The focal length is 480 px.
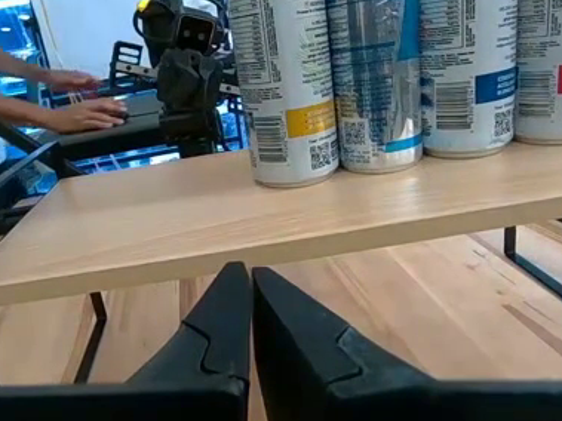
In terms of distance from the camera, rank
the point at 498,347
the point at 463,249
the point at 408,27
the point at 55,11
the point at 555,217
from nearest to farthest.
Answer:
the point at 555,217, the point at 408,27, the point at 498,347, the point at 463,249, the point at 55,11

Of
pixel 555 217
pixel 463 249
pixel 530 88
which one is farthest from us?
pixel 463 249

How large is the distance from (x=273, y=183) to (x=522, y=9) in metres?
0.174

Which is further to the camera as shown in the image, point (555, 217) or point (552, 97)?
point (552, 97)

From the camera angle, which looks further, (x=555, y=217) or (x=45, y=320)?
(x=45, y=320)

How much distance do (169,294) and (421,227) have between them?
328 mm

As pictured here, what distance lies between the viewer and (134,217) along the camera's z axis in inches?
11.39

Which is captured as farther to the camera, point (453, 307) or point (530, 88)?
point (453, 307)

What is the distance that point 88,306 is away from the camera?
0.483 metres

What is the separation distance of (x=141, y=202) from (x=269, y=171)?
0.088 m

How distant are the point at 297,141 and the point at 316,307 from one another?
21.5cm

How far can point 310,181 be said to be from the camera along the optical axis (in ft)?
0.995

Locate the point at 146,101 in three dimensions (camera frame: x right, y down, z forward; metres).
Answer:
(-0.364, -0.294, 1.255)

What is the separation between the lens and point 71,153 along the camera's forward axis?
3.591 ft

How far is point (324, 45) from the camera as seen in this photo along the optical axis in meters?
0.283

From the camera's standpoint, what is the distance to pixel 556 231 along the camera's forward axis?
529 millimetres

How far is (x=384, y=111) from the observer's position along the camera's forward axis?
292 millimetres

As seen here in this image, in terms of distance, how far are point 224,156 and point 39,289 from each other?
0.677 feet

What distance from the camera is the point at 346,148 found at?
31.4cm

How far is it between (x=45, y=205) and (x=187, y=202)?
11.9 centimetres

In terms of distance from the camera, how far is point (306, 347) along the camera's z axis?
69 millimetres

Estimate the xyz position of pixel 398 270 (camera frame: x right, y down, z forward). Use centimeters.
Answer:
(11.1, 5.8, 48.8)

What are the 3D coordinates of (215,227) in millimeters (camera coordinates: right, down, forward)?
(-36, 9, 260)
